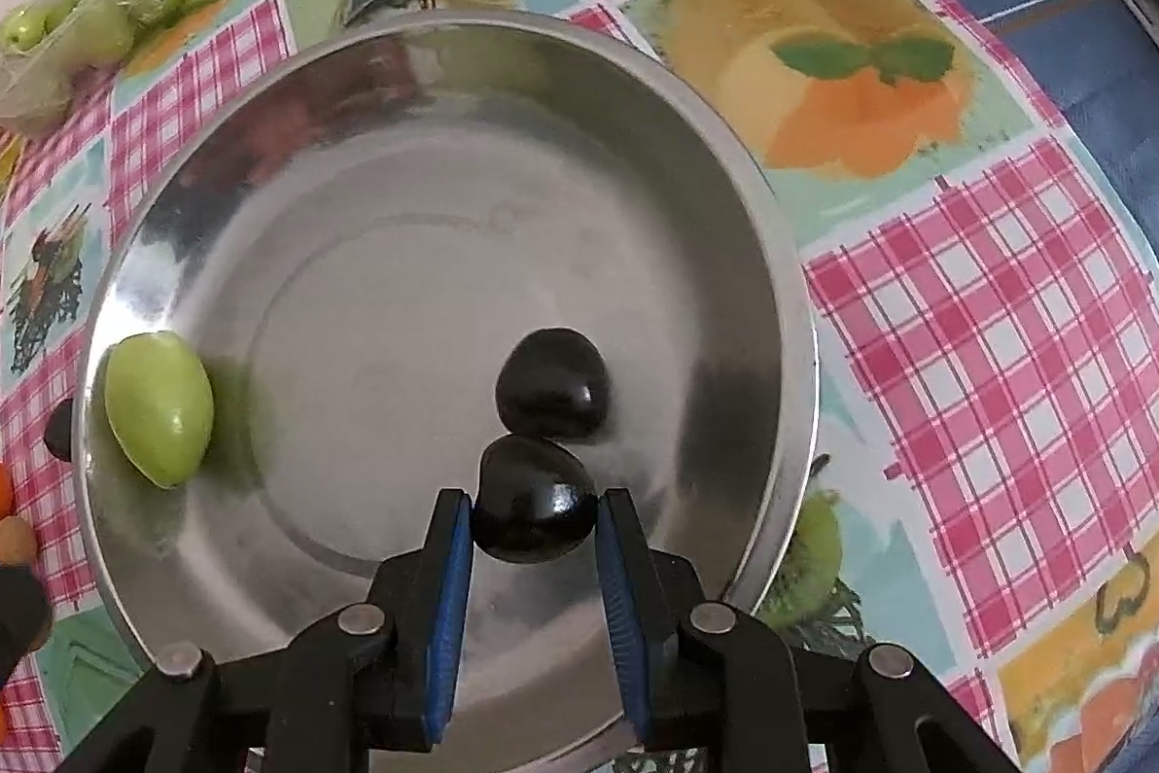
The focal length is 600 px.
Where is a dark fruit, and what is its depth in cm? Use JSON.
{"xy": [550, 384], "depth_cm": 13.9}
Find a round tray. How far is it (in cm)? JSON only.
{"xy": [764, 231], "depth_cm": 12.4}
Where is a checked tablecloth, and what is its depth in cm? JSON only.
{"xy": [998, 348], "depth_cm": 12.9}
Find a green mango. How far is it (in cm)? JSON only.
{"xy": [159, 408], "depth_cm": 16.1}
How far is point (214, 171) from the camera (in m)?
0.19
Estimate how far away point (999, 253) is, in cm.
13.5
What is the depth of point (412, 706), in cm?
6.5
